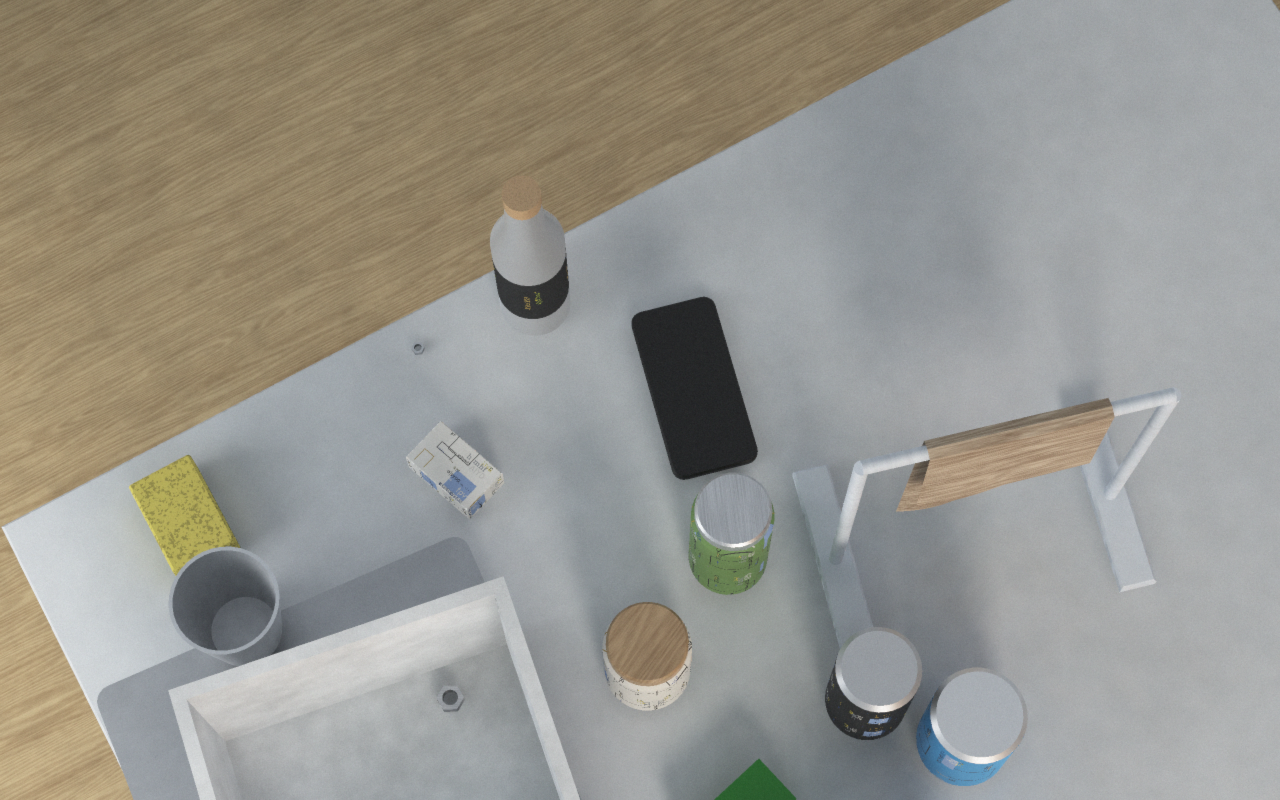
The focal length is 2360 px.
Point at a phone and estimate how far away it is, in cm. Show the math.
Pixel: (694, 388)
Edges: (652, 399), (735, 376)
Apparent size = √((735 − 652)² + (399 − 376)²) = 86 px
Physical size ≈ 7.3 cm
Distance = focal length × physical size / apparent size = 2360 × 7.3 / 86 = 200.3 cm
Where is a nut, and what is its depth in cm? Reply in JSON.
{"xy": [454, 706], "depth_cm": 189.5}
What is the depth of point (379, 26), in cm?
285.1
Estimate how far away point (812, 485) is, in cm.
195.5
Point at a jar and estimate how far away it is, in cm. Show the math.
Pixel: (647, 656)
Edges: (603, 656), (691, 656)
Apparent size = 691 − 603 = 88 px
Physical size ≈ 6.8 cm
Distance = focal length × physical size / apparent size = 2360 × 6.8 / 88 = 182.4 cm
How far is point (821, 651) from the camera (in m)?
1.922
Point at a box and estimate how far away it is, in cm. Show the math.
Pixel: (455, 470)
Edges: (422, 441), (488, 498)
Apparent size = √((488 − 422)² + (498 − 441)²) = 87 px
Physical size ≈ 7.4 cm
Distance = focal length × physical size / apparent size = 2360 × 7.4 / 87 = 200.7 cm
